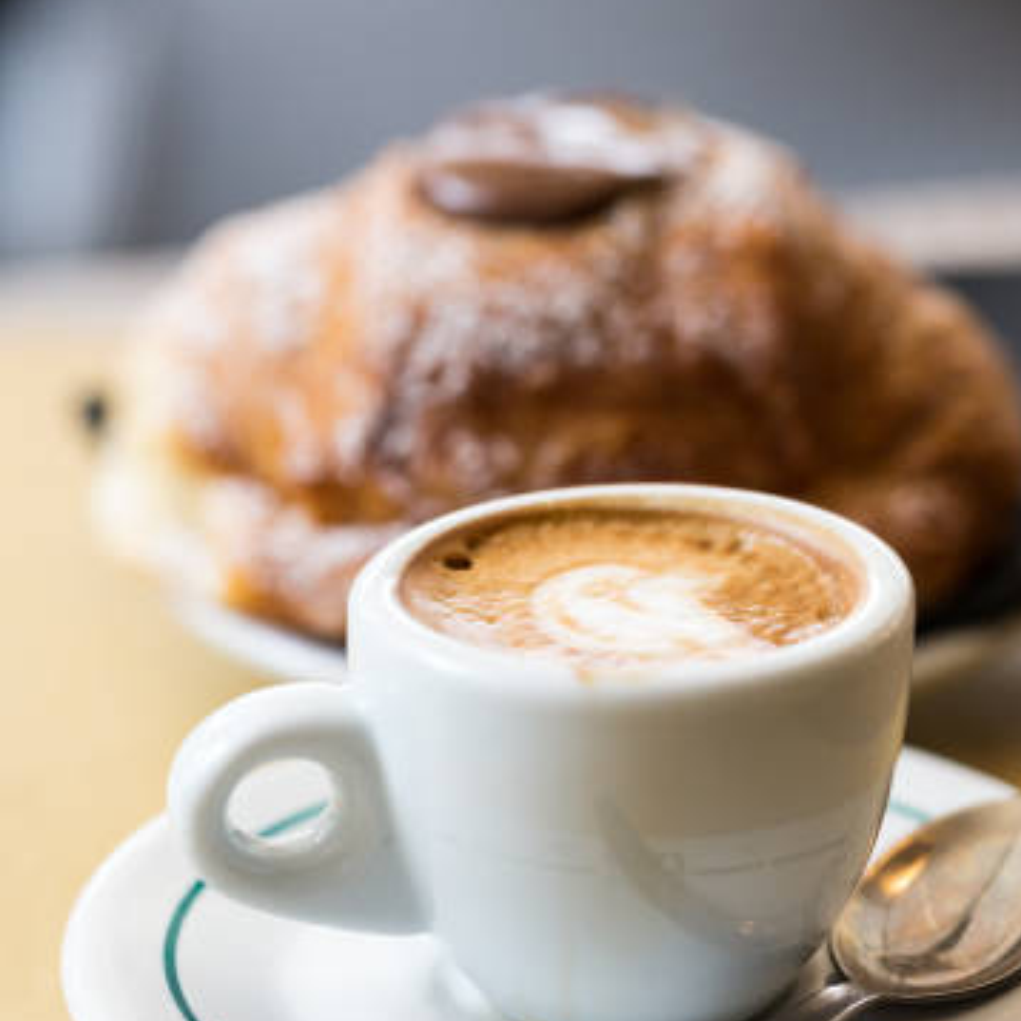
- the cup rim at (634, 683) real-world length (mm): 62
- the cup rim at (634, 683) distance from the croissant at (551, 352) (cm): 17.2
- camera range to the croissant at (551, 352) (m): 0.477
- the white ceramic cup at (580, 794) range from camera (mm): 314
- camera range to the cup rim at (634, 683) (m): 0.312
